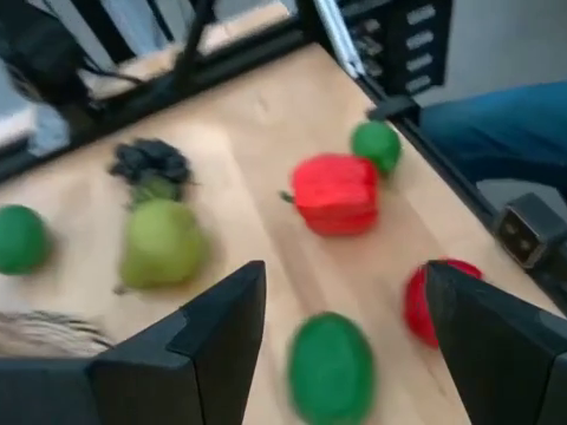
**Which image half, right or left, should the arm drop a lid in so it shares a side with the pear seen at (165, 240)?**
Left

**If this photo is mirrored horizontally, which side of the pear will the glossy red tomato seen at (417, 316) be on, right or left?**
Left

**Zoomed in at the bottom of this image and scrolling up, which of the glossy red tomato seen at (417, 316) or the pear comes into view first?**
The glossy red tomato

